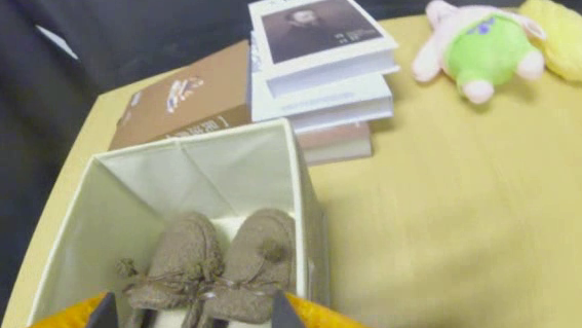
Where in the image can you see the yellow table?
(495, 231)

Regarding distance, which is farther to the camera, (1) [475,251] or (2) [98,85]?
(2) [98,85]

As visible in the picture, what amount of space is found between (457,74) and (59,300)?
548mm

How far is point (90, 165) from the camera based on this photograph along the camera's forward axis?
28.0cm

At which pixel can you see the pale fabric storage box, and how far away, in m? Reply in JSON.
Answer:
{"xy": [197, 171], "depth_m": 0.303}

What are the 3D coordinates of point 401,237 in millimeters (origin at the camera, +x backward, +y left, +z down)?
(-345, -124, 87)

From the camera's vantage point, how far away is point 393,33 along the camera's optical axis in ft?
1.91

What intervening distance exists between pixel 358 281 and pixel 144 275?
226mm

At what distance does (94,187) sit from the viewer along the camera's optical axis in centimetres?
28.0

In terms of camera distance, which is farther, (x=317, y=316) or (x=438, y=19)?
(x=438, y=19)

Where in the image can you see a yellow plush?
[567,40]

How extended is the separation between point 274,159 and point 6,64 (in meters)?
0.79

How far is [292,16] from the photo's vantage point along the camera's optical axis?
49.6 cm

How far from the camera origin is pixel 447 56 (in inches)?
16.75

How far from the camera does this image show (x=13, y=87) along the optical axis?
1.971ft

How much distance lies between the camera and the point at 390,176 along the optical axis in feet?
1.30

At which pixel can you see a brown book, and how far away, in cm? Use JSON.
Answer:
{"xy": [187, 101], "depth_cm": 49.1}

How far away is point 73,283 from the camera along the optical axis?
228 millimetres

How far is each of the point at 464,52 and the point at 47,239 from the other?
0.74 m

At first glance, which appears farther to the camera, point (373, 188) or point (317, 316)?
point (373, 188)

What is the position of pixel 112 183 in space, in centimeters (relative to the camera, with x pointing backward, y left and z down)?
(-30.4, 17.8, 2.2)
